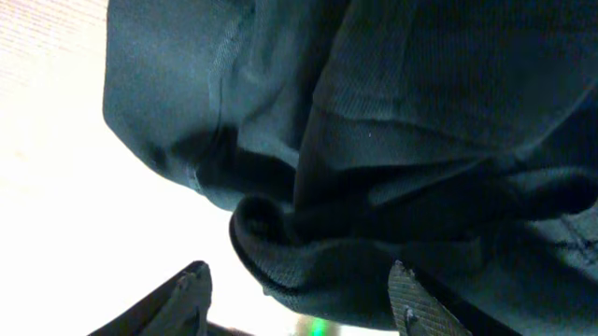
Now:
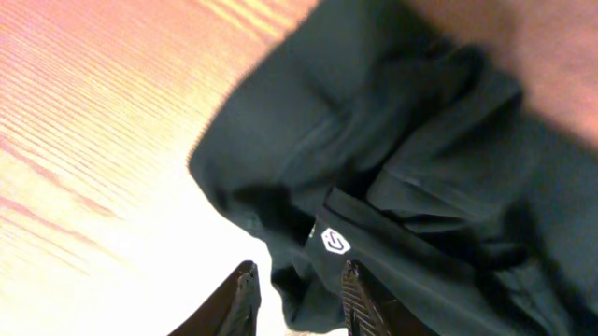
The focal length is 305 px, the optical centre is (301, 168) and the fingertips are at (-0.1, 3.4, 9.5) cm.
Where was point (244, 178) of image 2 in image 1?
[179, 126]
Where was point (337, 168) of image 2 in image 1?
[277, 89]
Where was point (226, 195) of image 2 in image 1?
[164, 153]
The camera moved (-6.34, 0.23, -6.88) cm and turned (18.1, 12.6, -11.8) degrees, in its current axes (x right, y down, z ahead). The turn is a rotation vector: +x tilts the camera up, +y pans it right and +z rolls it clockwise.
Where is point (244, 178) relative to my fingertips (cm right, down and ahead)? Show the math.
Match in image 1: (179, 126)
Lens distortion: small
Corrected for the turn = (179, 126) rotated by (-18.1, -12.6, 11.8) degrees = (96, 189)
Shift in x = 96 - 244 = -148 px
Pixels from centre = 96 - 301 = -205 px
Depth = (focal length × move right - pixels from centre × move ahead) / shift = (305 × (-6.34) - (-205) × (-6.88)) / (-148) = (-1933.7 - 1410.4) / (-148) = -3344.1 / (-148) = 22.6 cm
Right of the camera = (x - centre x) × depth / focal length = (244 - 301) × 22.6 / 305 = -4.2 cm
Down from the camera = (y - centre y) × depth / focal length = (178 - 168) × 22.6 / 305 = 0.7 cm
From the fingertips = (right, down, depth) - fingertips = (-4.2, 0.7, 22.6) - (-0.1, 3.4, 9.5) = (-4.1, -2.7, 13.1) cm
Between the fingers? no
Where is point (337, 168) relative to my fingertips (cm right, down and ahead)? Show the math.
Match in image 1: (277, 89)
Lens distortion: small
Corrected for the turn = (277, 89) rotated by (-18.1, -12.6, 11.8) degrees = (216, 175)
Shift in x = 216 - 337 = -121 px
Pixels from centre = 216 - 301 = -85 px
Depth = (focal length × move right - pixels from centre × move ahead) / shift = (305 × (-6.34) - (-85) × (-6.88)) / (-121) = (-1933.7 - 584.8) / (-121) = -2518.5 / (-121) = 20.8 cm
Right of the camera = (x - centre x) × depth / focal length = (337 - 301) × 20.8 / 305 = 2.5 cm
Down from the camera = (y - centre y) × depth / focal length = (168 - 168) × 20.8 / 305 = 0.0 cm
From the fingertips = (right, down, depth) - fingertips = (2.5, 0.0, 20.8) - (-0.1, 3.4, 9.5) = (2.6, -3.4, 11.3) cm
Between the fingers? no
